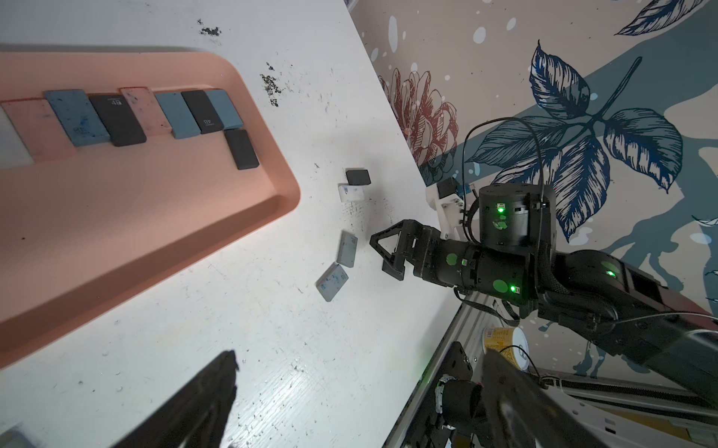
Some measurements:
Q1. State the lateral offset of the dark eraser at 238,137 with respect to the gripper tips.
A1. Left by 144 millimetres

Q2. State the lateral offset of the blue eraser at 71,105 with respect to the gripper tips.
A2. Left by 245 millimetres

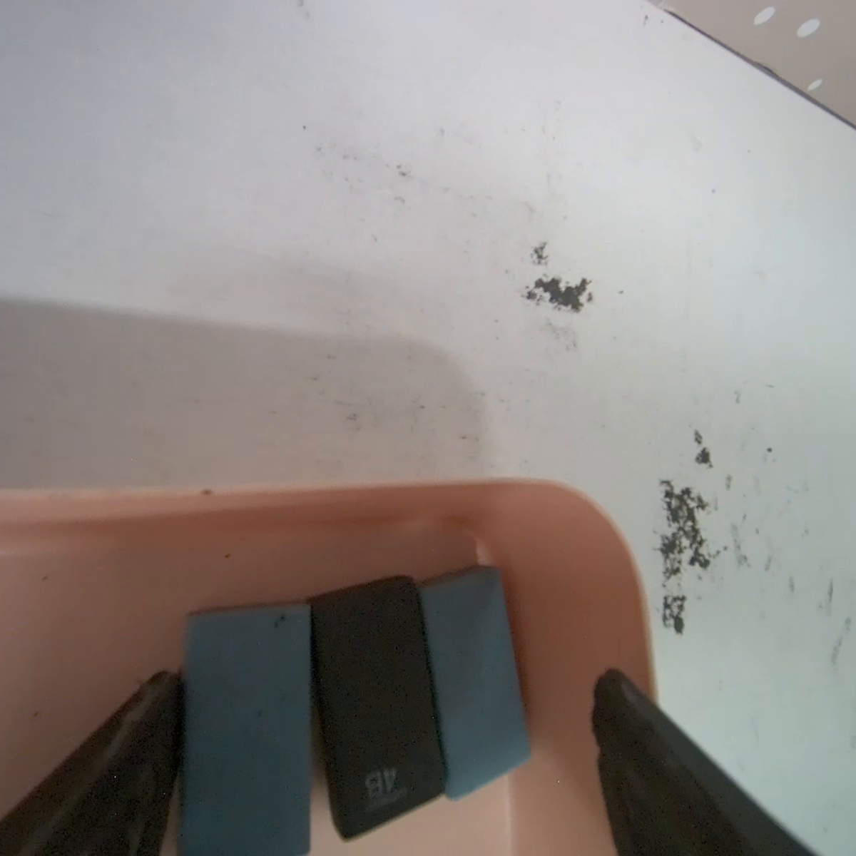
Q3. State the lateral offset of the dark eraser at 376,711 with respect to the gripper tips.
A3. Left by 3 millimetres

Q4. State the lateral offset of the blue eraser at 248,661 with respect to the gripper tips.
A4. Left by 28 millimetres

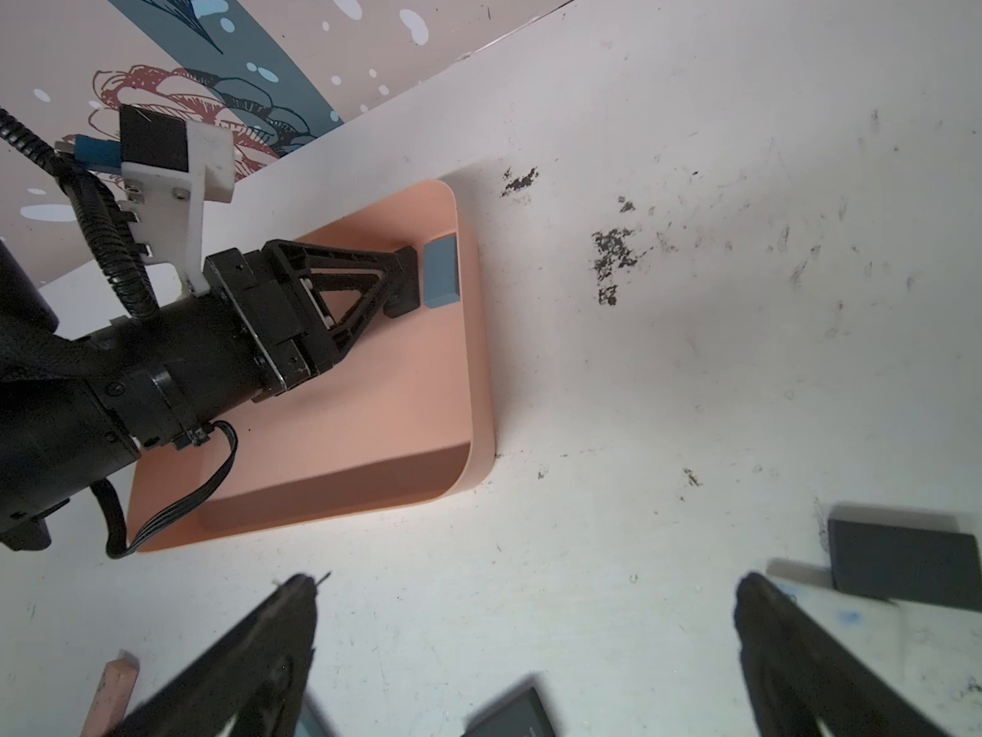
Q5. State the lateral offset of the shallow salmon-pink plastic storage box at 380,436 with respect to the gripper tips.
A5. Left by 97 millimetres

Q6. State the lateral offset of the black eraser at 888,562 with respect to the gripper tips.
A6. Right by 139 millimetres

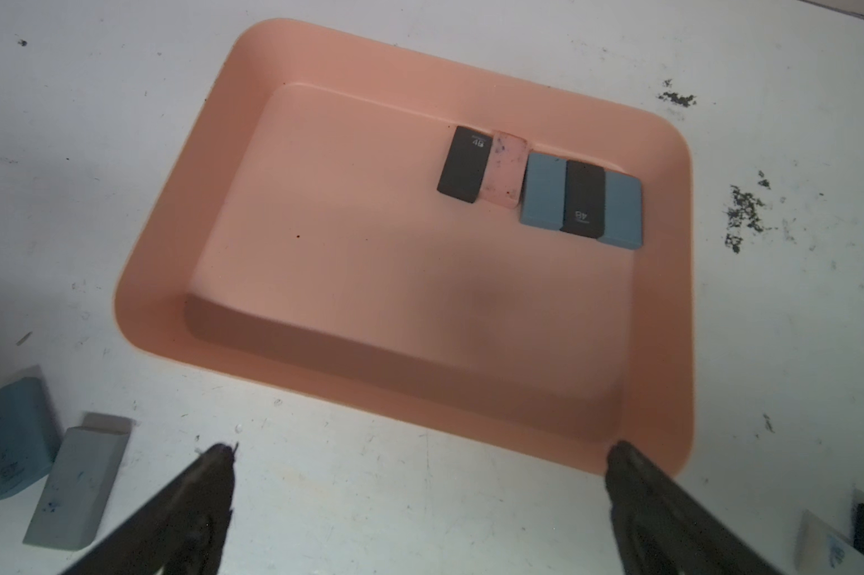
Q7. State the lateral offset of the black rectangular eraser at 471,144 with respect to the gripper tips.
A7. Right by 30 millimetres

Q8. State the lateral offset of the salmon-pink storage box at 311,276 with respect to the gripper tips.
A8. Left by 65 millimetres

